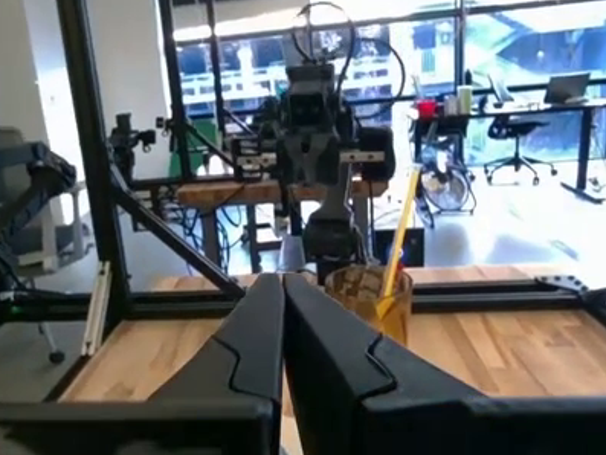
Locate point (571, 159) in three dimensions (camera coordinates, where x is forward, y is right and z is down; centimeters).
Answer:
(457.3, 229.7, -59.1)

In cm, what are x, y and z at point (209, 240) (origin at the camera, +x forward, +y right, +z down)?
(192.7, -36.9, 5.0)

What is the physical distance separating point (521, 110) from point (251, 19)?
2.392m

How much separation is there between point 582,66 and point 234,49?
3.002 metres

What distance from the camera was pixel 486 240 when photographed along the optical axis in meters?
3.598

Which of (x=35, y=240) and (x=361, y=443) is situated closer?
(x=361, y=443)

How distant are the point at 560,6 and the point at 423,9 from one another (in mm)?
1123

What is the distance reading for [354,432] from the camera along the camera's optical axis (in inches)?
2.53

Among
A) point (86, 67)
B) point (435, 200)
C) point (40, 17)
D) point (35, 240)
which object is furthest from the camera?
point (435, 200)

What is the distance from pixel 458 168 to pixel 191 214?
2830 mm

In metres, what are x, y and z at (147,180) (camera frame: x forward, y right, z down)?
(1.919, -0.622, -0.185)

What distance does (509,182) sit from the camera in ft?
15.770

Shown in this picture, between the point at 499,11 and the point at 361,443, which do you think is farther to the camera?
the point at 499,11

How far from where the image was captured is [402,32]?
4.478 m

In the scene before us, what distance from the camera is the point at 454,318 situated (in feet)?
2.560

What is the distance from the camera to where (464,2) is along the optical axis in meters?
4.400

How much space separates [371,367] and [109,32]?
4.193 metres

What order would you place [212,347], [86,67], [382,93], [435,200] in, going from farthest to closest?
[382,93] > [435,200] > [86,67] > [212,347]

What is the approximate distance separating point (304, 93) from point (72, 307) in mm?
569

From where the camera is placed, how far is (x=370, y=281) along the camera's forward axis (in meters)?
0.558

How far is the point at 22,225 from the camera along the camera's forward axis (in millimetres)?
886

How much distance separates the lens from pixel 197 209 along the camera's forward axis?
6.153 feet

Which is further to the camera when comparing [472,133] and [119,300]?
[472,133]
